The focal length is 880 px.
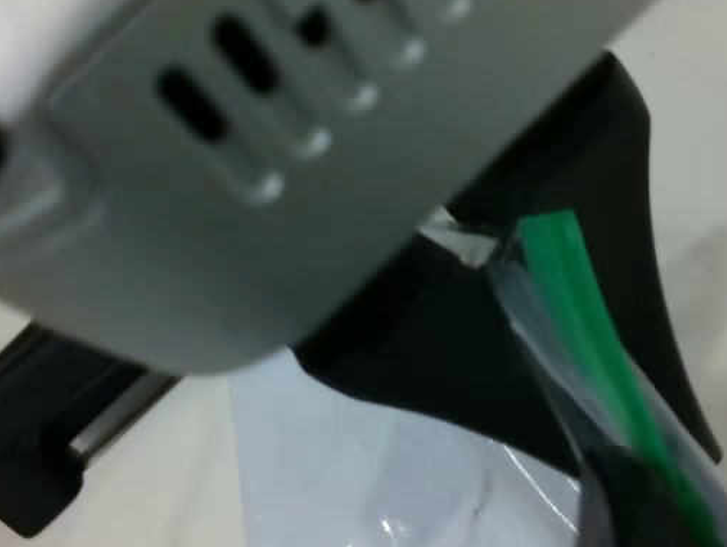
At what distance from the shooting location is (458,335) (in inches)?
4.68

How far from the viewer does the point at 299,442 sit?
32.9cm

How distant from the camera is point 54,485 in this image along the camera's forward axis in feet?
0.395

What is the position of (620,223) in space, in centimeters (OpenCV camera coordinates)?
(3.4, -0.7, 11.7)

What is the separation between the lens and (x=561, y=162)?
0.112m

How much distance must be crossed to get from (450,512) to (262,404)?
0.087 meters

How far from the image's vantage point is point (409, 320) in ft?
0.383

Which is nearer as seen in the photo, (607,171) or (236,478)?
(607,171)

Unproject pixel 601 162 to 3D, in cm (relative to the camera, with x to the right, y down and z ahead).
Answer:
(3.0, -1.4, 11.3)

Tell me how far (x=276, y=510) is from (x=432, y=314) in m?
0.224

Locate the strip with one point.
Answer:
(586,319)

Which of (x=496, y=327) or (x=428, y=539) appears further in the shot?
(x=428, y=539)

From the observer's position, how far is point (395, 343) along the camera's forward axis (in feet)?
0.384

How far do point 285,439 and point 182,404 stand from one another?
51 millimetres

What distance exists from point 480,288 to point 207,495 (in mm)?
245

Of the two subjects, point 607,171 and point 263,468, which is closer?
point 607,171

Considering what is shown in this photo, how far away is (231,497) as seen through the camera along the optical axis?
1.089 ft

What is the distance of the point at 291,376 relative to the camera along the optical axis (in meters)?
0.342
